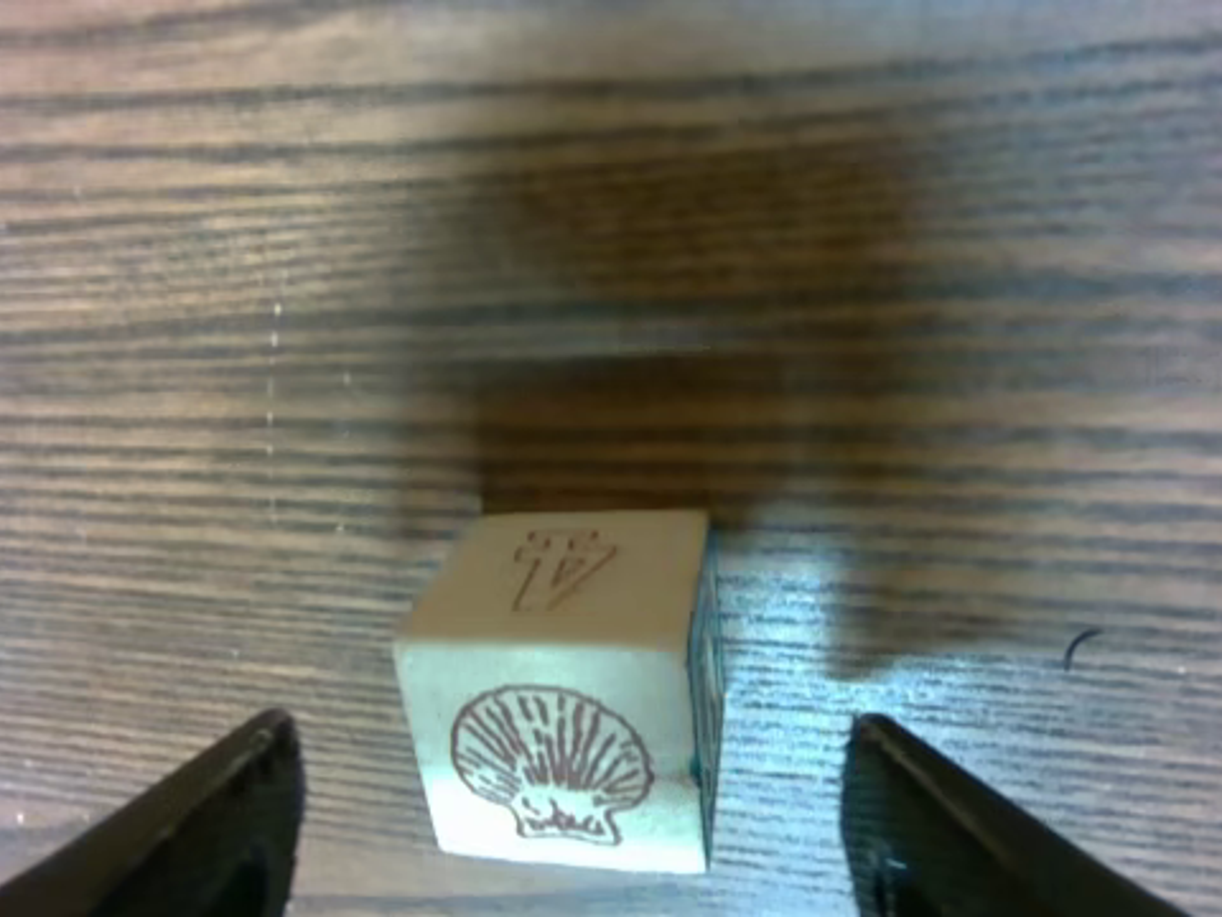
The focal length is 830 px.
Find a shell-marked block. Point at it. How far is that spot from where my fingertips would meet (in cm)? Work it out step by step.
Where the fingertips would meet: at (566, 758), depth ≈ 9.5 cm
Shell-marked block: at (556, 648), depth ≈ 7.7 cm
Forward = object depth − fingertip depth = 7.7 − 9.5 = -1.8 cm
Right of the fingertips ≈ -0.1 cm
Down from the fingertips ≈ -1.7 cm
Distance = √(forward² + right² + down²) = √((-1.8)² + (-0.1)² + (-1.7)²) = 2.5 cm
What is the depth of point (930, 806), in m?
0.073
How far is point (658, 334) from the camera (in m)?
0.096
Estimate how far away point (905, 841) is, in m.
0.078
